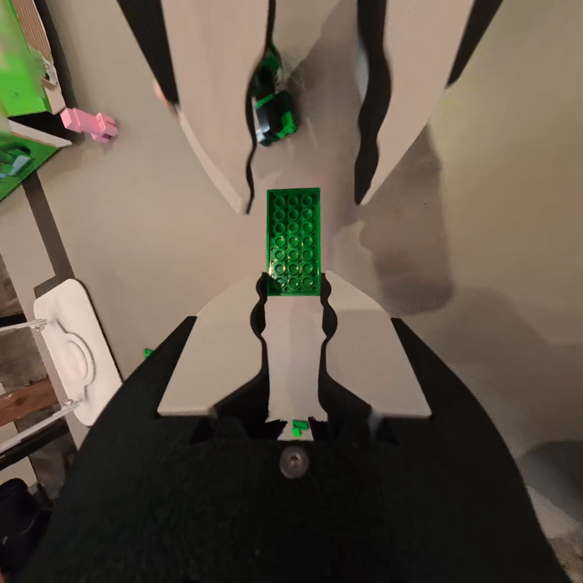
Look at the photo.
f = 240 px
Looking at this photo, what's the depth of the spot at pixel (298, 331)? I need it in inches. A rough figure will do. 9 in
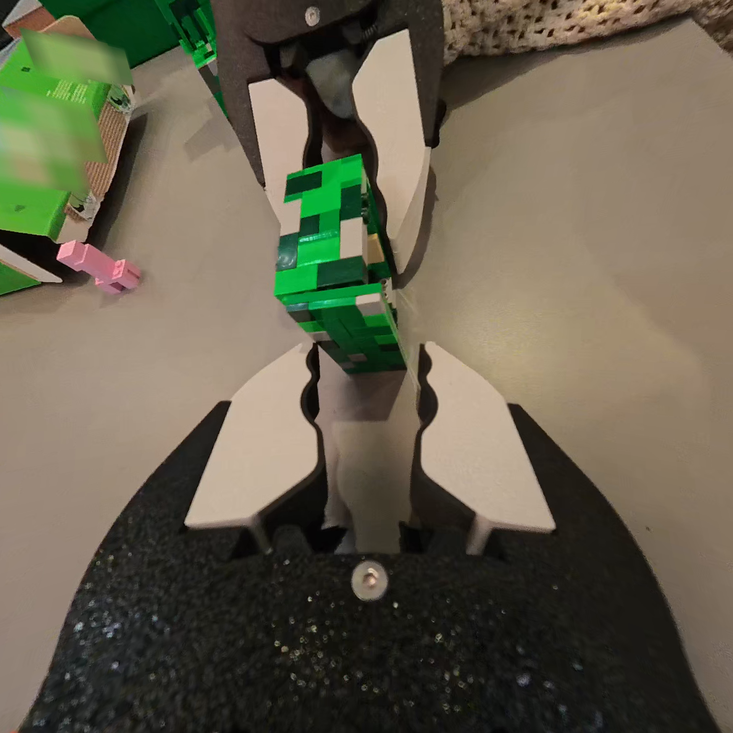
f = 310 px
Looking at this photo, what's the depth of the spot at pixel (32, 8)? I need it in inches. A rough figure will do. 19 in
